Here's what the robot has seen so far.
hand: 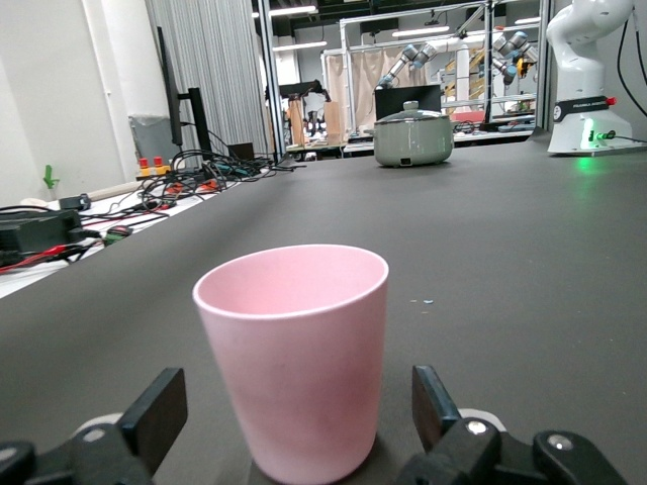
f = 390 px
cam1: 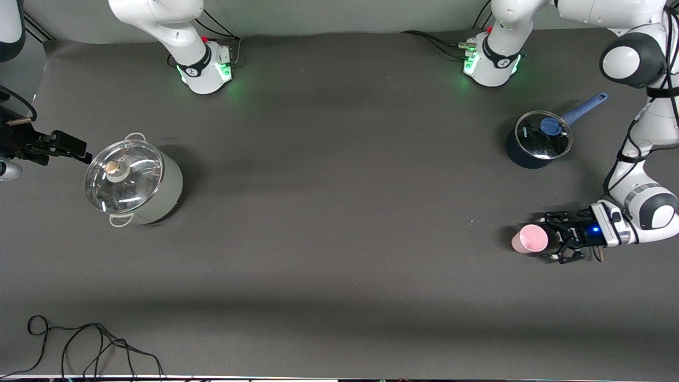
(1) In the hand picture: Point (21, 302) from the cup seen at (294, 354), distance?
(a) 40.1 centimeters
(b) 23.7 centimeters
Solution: (a)
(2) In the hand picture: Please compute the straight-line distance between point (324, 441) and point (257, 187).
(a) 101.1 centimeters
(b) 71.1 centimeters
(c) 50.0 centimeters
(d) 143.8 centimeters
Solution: (a)
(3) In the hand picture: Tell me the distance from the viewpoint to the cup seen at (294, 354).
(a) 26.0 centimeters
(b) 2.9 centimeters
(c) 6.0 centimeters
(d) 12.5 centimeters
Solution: (d)
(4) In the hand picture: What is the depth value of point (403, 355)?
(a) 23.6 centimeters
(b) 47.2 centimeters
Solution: (a)
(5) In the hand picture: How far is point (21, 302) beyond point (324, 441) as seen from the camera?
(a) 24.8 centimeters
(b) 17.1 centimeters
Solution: (a)
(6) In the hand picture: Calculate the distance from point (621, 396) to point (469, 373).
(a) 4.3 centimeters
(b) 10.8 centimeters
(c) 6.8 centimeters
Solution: (c)
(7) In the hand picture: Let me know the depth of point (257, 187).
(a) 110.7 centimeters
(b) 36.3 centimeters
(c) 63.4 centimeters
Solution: (a)
